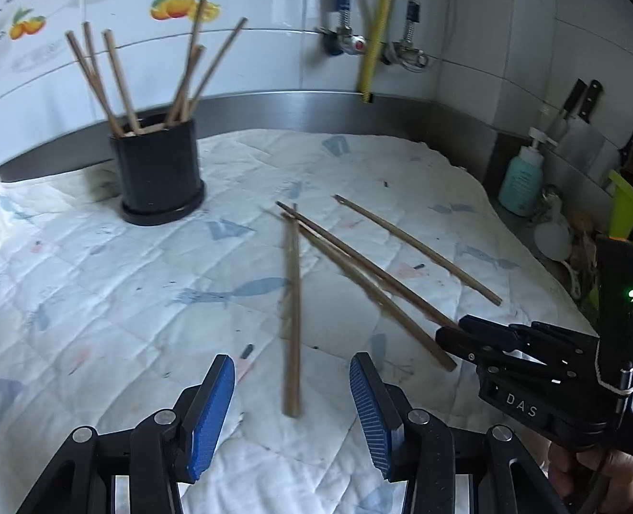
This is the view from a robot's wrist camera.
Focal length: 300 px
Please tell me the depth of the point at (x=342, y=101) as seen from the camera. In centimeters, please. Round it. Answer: around 46 centimeters
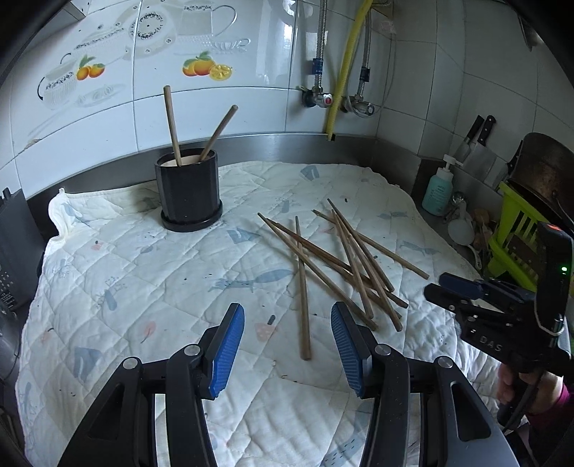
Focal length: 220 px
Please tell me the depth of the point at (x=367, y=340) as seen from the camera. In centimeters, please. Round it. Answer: around 8 centimeters
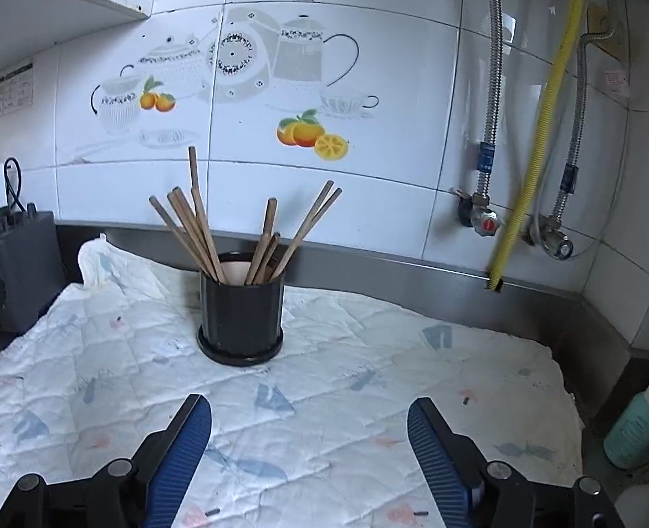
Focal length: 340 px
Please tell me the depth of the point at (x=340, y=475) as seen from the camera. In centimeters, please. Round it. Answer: around 27 centimeters
